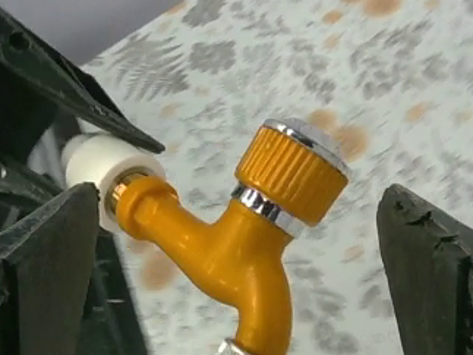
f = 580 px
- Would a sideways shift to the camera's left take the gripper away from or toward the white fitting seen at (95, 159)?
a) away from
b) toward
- b
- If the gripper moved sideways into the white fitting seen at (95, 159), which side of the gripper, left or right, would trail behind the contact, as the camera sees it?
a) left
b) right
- b
